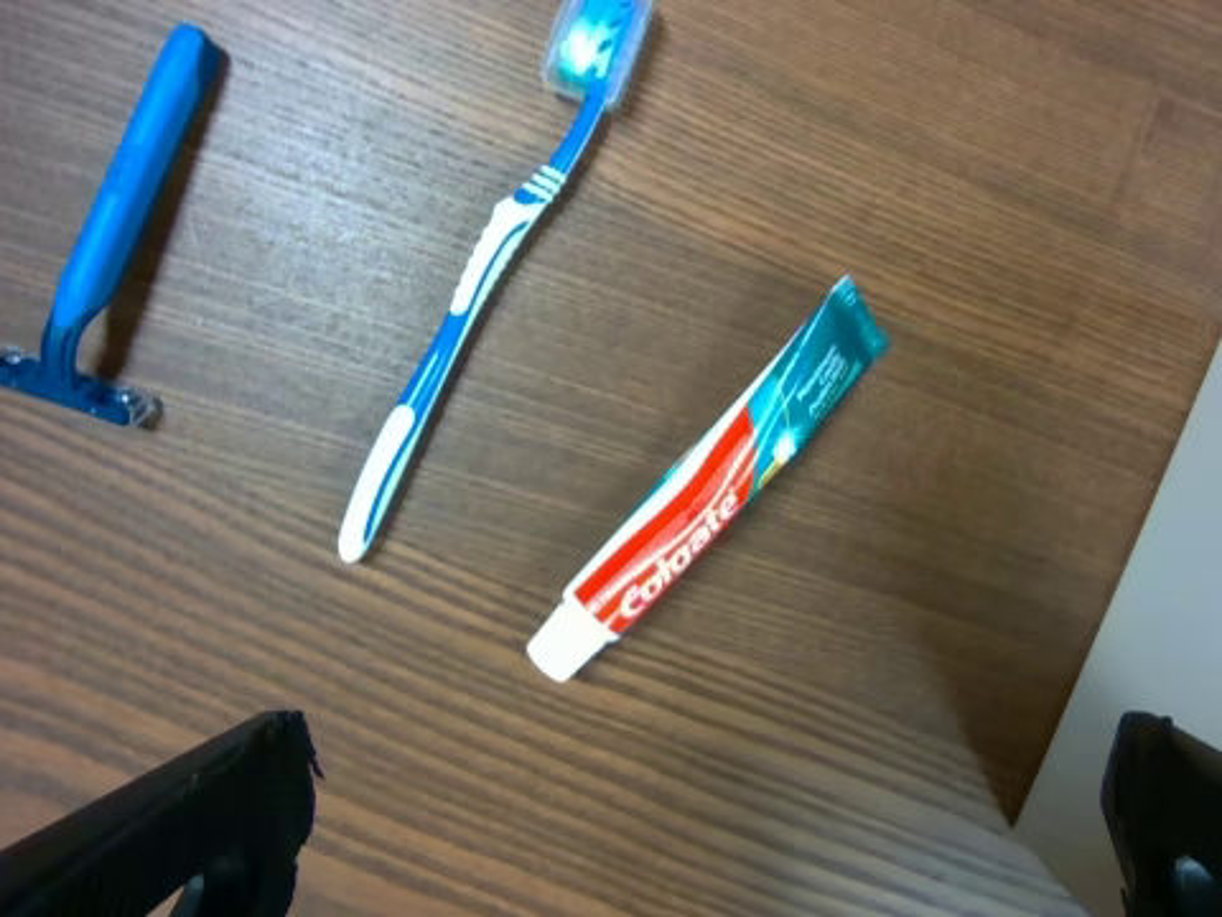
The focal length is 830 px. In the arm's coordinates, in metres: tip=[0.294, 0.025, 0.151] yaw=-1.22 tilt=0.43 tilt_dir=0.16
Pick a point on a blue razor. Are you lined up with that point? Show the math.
Blue razor: pixel (47, 378)
Where the gripper would land: (667, 560)
Offset right in the image ≈ -0.169 m
Offset up in the image ≈ 0.049 m
Image right, in the arm's axes = (cos(yaw), sin(yaw)) = (cos(-1.22), sin(-1.22)) = (0.344, -0.939)
Image up, in the arm's axes = (-sin(yaw), cos(yaw)) = (0.939, 0.344)
Move = offset right × image right + offset up × image up = -0.169 × (0.344, -0.939) + 0.049 × (0.939, 0.344) = (-0.012, 0.176) m
Goal = tip + move = (0.294, 0.025) + (-0.012, 0.176) = (0.282, 0.201) m
Distance to move = √((-0.012)² + 0.176²) = 0.176 m
Lined up (within 0.02 m)? 0.176 ≥ 0.02, so no
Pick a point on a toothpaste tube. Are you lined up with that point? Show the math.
Toothpaste tube: pixel (716, 480)
Where the gripper would land: (667, 560)
Offset right in the image ≈ 0.014 m
Offset up in the image ≈ 0.023 m
Image right, in the arm's axes = (cos(yaw), sin(yaw)) = (cos(-1.22), sin(-1.22)) = (0.344, -0.939)
Image up, in the arm's axes = (-sin(yaw), cos(yaw)) = (0.939, 0.344)
Move = offset right × image right + offset up × image up = 0.014 × (0.344, -0.939) + 0.023 × (0.939, 0.344) = (0.026, -0.005) m
Goal = tip + move = (0.294, 0.025) + (0.026, -0.005) = (0.320, 0.020) m
Distance to move = √(0.026² + (-0.005)²) = 0.026 m
Lined up (within 0.02 m)? 0.026 ≥ 0.02, so no
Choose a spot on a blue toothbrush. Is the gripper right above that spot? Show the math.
Blue toothbrush: pixel (596, 39)
Where the gripper would land: (667, 560)
Offset right in the image ≈ -0.022 m
Offset up in the image ≈ 0.147 m
Image right, in the arm's axes = (cos(yaw), sin(yaw)) = (cos(-1.22), sin(-1.22)) = (0.344, -0.939)
Image up, in the arm's axes = (-sin(yaw), cos(yaw)) = (0.939, 0.344)
Move = offset right × image right + offset up × image up = -0.022 × (0.344, -0.939) + 0.147 × (0.939, 0.344) = (0.130, 0.071) m
Goal = tip + move = (0.294, 0.025) + (0.130, 0.071) = (0.424, 0.096) m
Distance to move = √(0.130² + 0.071²) = 0.148 m
Lined up (within 0.02 m)? 0.148 ≥ 0.02, so no
